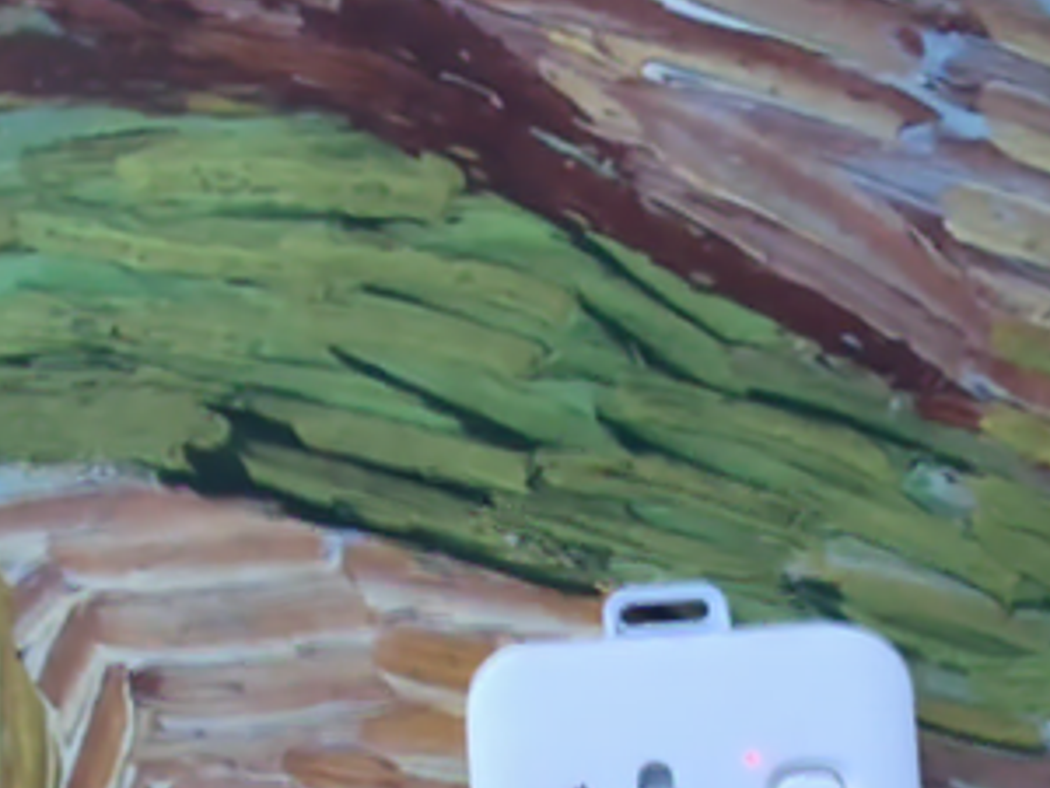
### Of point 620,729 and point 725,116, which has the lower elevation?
Point 725,116.

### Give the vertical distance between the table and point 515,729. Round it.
Around 3 centimetres.

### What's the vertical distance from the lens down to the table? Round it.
Around 28 centimetres.

